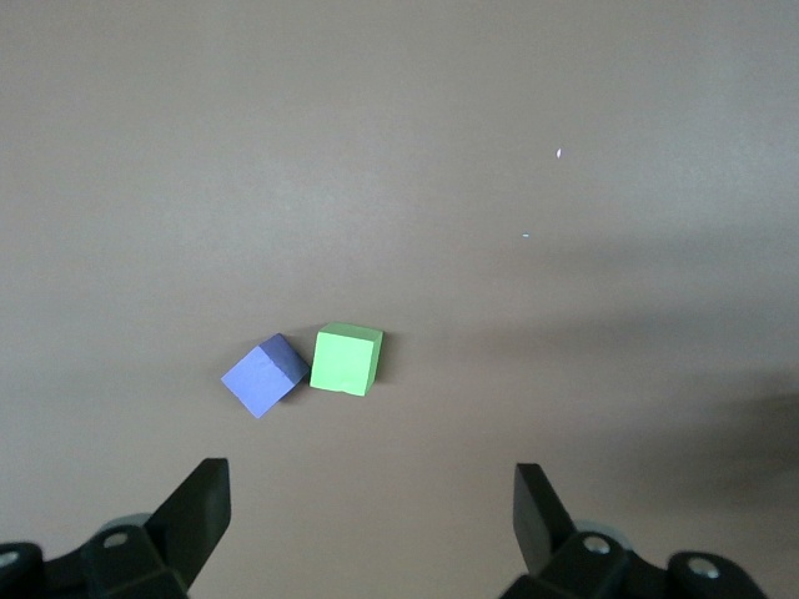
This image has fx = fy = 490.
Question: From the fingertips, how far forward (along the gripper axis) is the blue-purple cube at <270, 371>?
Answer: 34.7 cm in the pointing direction.

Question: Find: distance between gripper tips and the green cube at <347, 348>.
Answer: The green cube at <347, 348> is 34.1 cm away.

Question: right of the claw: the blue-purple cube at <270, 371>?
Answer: no

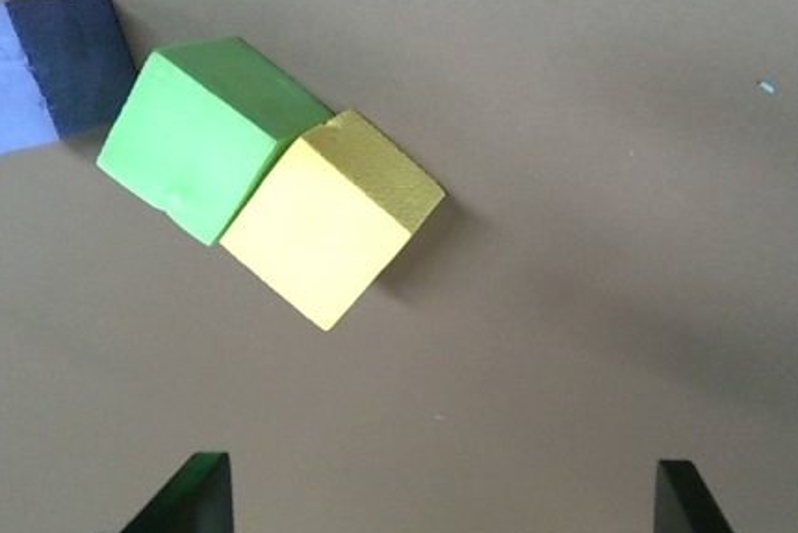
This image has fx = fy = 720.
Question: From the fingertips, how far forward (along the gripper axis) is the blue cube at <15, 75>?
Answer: 13.9 cm in the pointing direction.

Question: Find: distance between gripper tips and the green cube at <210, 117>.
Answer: The green cube at <210, 117> is 18.6 cm away.

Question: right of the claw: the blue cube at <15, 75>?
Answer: no

